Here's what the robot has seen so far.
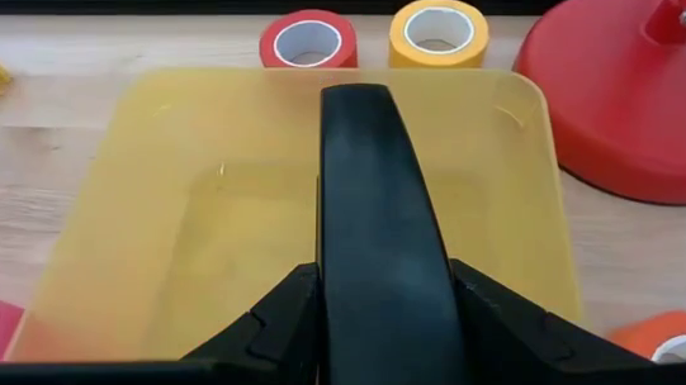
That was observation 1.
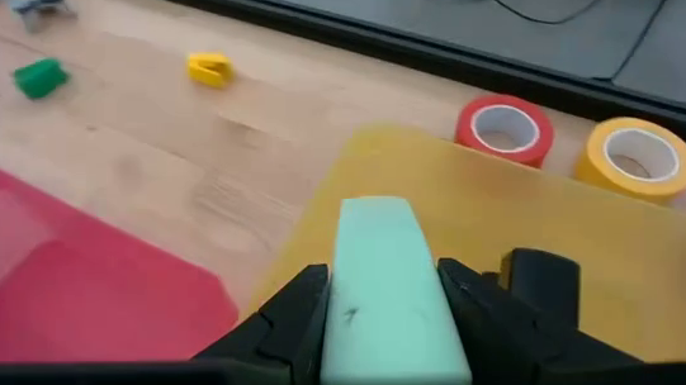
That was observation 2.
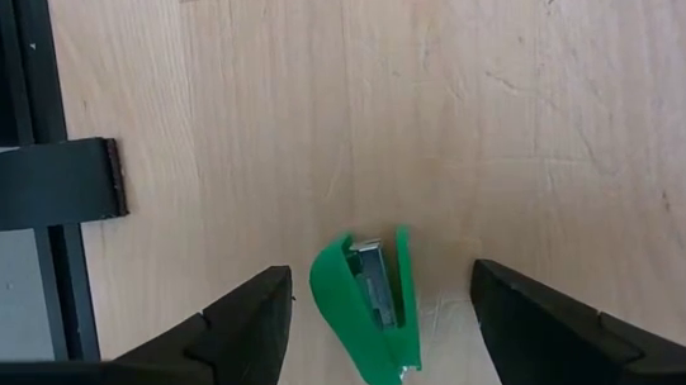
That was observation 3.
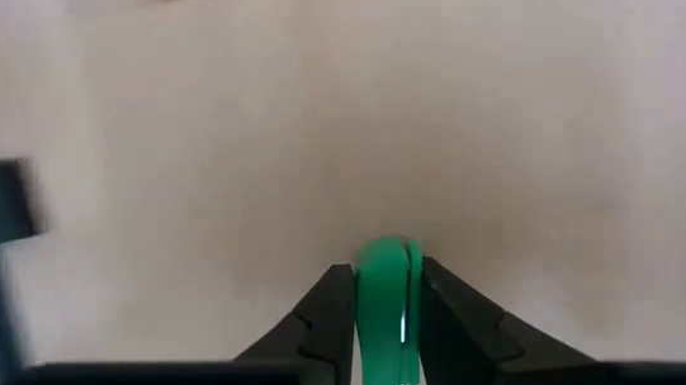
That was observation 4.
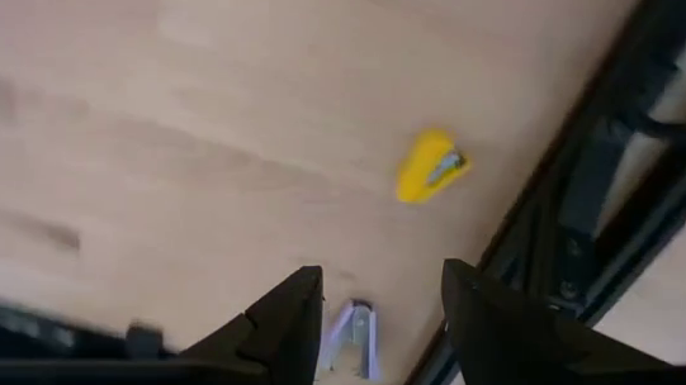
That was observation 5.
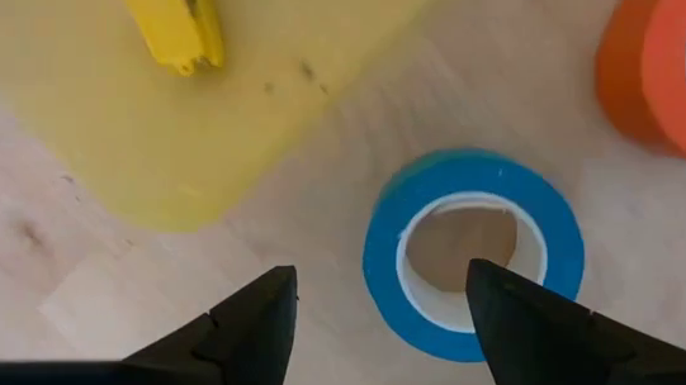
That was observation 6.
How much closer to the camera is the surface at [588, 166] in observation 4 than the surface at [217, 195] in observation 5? 6.0 in.
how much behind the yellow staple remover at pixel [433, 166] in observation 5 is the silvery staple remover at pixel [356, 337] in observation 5 3.0 in.
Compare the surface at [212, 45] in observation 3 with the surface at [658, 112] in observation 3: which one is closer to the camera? The surface at [658, 112] in observation 3.
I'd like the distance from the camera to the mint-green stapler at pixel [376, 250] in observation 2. 4.4 in.
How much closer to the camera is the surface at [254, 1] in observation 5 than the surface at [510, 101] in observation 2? 3.4 in.
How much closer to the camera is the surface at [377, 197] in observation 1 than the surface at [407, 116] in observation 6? 1.3 in.
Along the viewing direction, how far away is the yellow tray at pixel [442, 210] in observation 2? 9.4 in.
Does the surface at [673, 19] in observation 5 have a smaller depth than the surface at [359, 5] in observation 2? Yes.
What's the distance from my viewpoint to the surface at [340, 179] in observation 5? 9.3 in.
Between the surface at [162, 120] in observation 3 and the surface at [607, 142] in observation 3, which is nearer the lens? The surface at [607, 142] in observation 3.
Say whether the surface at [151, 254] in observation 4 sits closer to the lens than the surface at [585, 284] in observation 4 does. No.
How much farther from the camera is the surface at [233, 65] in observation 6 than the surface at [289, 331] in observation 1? 2.8 in.
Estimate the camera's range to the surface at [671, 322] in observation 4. 4.0 in.
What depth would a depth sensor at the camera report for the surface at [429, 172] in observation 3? 4.1 in.
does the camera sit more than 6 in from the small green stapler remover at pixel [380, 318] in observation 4 No.
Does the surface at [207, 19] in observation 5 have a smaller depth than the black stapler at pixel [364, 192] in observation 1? No.
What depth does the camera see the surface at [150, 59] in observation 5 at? 8.4 in.
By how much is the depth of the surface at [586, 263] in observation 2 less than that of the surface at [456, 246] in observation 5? 1.5 in.
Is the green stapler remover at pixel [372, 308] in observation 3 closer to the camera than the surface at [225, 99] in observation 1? Yes.
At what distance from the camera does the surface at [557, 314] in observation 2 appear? 6.4 in.
